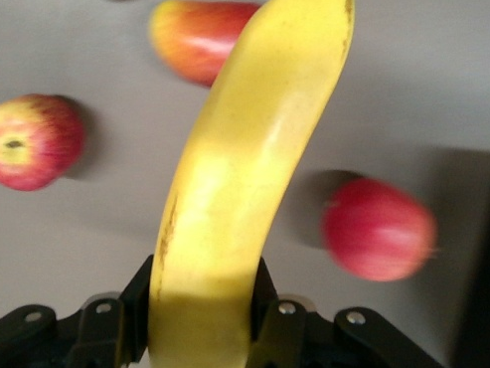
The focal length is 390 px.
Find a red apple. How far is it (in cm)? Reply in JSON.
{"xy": [379, 234], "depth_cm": 27.3}
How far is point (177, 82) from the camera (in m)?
0.325
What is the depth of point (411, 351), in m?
0.096
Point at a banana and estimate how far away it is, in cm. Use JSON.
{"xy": [275, 84], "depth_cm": 11.1}
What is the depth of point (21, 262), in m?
0.373
